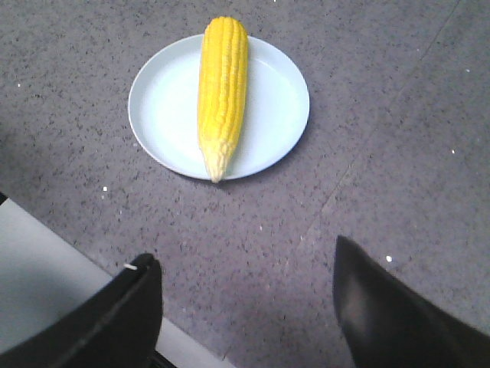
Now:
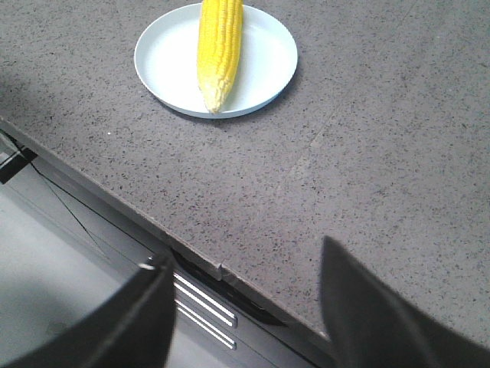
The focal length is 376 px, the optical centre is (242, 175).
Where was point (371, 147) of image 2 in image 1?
[389, 213]
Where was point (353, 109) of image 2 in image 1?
[369, 165]
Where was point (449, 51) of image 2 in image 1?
[477, 89]
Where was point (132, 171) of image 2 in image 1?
[128, 244]
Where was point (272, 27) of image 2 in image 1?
[280, 63]
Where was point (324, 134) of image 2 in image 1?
[337, 197]
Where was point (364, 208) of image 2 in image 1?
hidden
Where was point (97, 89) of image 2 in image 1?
[89, 141]
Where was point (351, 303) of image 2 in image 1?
on the gripper
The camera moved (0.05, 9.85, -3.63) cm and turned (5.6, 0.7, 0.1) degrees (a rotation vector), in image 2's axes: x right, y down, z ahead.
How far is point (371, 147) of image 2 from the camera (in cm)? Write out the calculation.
Same point in image 1: (389, 213)
Lens distortion: small
Corrected for the turn = (389, 213) rotated by (-5.6, -0.7, -0.1) degrees = (386, 250)
Shift in y = 250 - 147 = 103 px
Pixels from centre = 250 - 175 = 75 px
Depth = (focal length · move down - pixels from centre · move ahead) / shift = (376 · 9.85 - 75 · (-3.63)) / 103 = (3703.6 - (-272.25)) / 103 = 3975.85 / 103 = 38.6 cm
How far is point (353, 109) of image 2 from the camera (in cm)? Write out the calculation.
Same point in image 1: (369, 165)
Lens distortion: small
Corrected for the turn = (369, 165) rotated by (-5.6, -0.7, -0.1) degrees = (364, 202)
Shift in y = 202 - 109 = 93 px
Pixels from centre = 202 - 175 = 27 px
Depth = (focal length · move down - pixels from centre · move ahead) / shift = (376 · 9.85 - 27 · (-3.63)) / 93 = (3703.6 - (-98.01)) / 93 = 3801.61 / 93 = 40.9 cm
